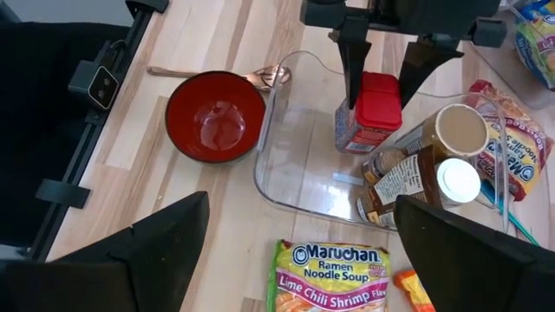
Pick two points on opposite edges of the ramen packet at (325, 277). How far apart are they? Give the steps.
Actual size ≈ 12.9 cm
Edges: (270, 275), (388, 281)
Size in pixels = √((388 - 270)² + (281 - 275)²) = 118 px
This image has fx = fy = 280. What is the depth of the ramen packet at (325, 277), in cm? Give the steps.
Depth = focal length × actual size / size in pixels = 280 × 12.9 / 118 = 30.6 cm
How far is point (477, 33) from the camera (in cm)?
24.2
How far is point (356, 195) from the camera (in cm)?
37.8
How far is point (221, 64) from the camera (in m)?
0.42
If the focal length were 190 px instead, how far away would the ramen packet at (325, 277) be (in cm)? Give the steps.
Depth = focal length × actual size / size in pixels = 190 × 12.9 / 118 = 20.8 cm
